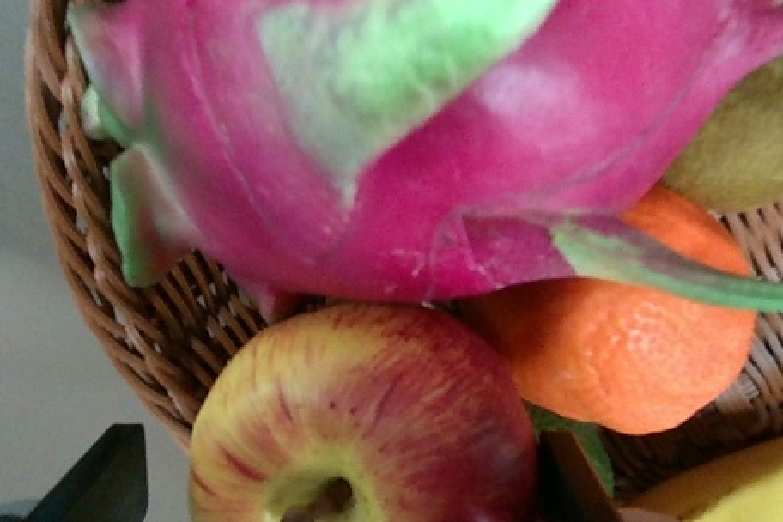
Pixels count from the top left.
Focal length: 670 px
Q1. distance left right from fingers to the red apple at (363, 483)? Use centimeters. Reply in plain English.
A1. It comes to 0.7 centimeters right.

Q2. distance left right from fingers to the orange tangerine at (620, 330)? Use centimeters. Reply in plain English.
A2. It comes to 6.4 centimeters right.

